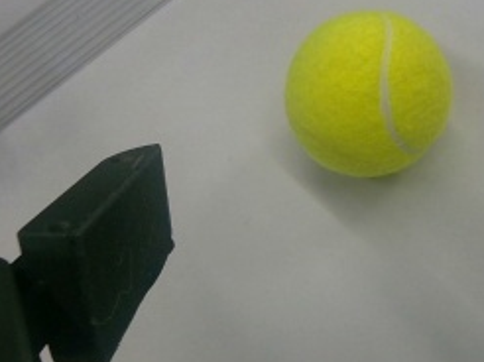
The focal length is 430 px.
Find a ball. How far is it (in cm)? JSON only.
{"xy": [368, 93], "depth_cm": 14.8}
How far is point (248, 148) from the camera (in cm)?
22.3
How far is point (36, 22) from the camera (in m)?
0.324
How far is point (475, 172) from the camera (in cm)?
18.6
